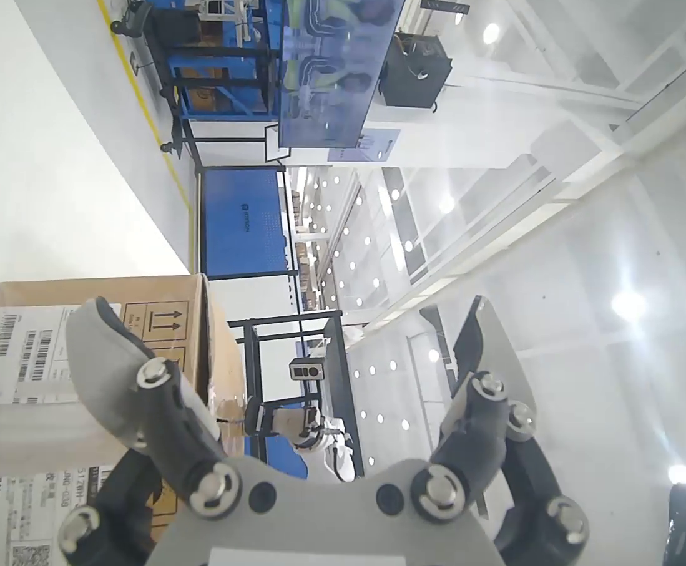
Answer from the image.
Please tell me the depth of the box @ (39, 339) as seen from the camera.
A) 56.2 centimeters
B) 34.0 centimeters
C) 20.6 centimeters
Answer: C
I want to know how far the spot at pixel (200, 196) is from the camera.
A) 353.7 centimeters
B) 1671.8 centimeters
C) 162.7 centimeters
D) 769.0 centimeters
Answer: A
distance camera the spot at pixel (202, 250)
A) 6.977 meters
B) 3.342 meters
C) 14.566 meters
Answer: B
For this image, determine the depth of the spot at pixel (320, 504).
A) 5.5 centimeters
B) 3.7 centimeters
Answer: A
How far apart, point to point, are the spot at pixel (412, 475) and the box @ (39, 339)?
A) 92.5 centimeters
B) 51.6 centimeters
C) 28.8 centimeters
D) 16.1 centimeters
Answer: C
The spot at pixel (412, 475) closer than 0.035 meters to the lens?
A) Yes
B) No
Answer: B
